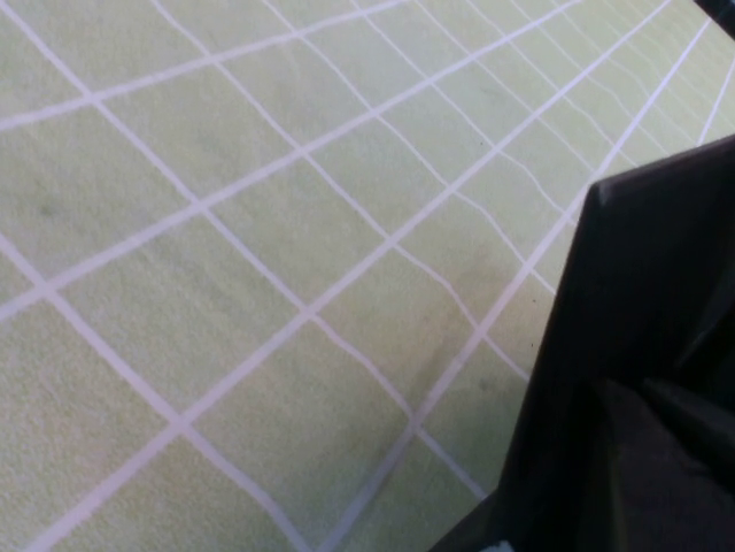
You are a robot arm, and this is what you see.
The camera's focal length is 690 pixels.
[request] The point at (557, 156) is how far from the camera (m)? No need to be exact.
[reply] That's 0.30 m.
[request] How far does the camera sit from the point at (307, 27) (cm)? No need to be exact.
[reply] Roughly 25 cm.
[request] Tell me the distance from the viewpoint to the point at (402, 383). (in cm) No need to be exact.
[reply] Roughly 18 cm.
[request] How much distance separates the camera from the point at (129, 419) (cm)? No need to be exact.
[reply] The depth is 14 cm.
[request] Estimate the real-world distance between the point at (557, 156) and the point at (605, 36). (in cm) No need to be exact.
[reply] approx 19 cm
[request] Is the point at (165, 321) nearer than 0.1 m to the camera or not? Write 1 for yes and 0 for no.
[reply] 0
